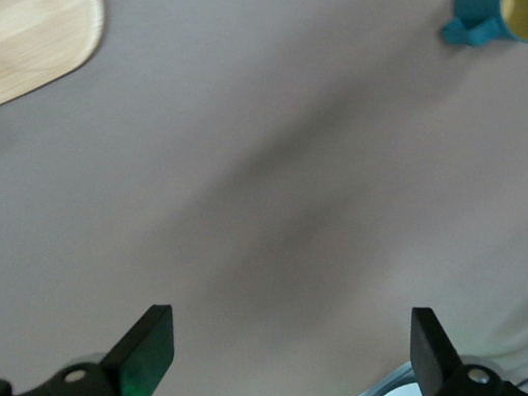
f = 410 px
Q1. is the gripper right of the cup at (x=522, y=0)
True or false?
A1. False

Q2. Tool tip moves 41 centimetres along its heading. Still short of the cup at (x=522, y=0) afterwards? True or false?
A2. False

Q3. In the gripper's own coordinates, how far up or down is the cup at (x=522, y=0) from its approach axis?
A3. Up 21.0 centimetres

